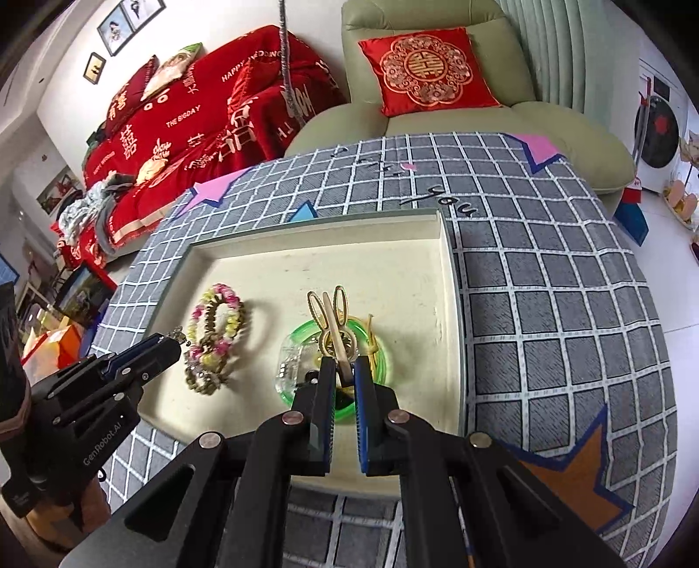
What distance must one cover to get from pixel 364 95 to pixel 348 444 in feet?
3.59

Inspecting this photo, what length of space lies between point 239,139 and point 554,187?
871 millimetres

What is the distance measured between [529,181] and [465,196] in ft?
0.34

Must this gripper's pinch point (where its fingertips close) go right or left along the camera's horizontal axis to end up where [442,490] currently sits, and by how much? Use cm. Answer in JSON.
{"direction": "right", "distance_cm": 2.2}

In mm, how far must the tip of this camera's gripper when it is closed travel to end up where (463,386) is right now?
66

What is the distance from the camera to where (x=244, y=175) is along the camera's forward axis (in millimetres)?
447

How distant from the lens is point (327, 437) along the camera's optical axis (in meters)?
0.07

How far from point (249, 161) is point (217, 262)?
667mm

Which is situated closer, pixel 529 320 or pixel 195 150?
pixel 529 320

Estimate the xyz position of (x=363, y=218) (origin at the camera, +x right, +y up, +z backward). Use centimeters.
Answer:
(1.9, 7.0, -22.9)

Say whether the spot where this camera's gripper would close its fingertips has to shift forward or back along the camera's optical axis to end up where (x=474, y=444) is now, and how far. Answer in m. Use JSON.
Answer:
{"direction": "back", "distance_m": 0.068}

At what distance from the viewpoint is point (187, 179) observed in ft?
2.98

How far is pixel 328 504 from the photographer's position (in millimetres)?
136

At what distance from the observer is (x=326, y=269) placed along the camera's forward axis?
0.802 ft

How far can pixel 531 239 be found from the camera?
20.5 centimetres

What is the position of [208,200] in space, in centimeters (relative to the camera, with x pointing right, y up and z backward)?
(-25.0, 18.4, -43.4)

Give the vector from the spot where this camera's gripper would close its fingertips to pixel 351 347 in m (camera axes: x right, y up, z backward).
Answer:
(0.004, 0.011, -0.010)

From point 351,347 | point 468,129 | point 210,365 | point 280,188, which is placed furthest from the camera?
point 468,129

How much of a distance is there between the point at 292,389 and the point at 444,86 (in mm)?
932

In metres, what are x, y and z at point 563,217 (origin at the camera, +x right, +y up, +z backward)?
(0.240, 0.088, -0.208)

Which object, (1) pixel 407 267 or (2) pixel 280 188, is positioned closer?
(1) pixel 407 267

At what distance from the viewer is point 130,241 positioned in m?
1.25

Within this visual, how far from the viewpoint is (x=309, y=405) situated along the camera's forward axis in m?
0.09

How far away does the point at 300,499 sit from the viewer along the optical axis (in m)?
0.14

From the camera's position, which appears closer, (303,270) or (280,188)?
(303,270)

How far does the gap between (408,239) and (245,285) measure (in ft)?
0.55

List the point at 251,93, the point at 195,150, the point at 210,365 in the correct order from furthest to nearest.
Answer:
the point at 195,150, the point at 251,93, the point at 210,365
